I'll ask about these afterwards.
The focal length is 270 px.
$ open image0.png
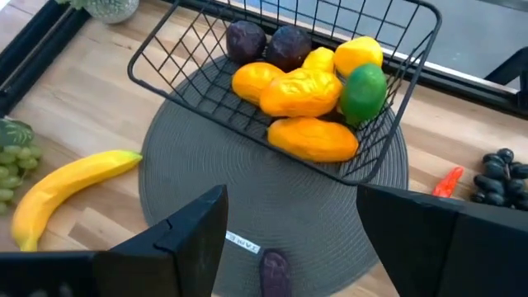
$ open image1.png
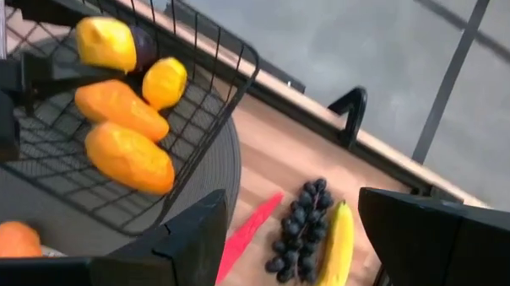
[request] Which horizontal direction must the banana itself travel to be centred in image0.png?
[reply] right
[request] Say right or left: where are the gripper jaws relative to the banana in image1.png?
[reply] left
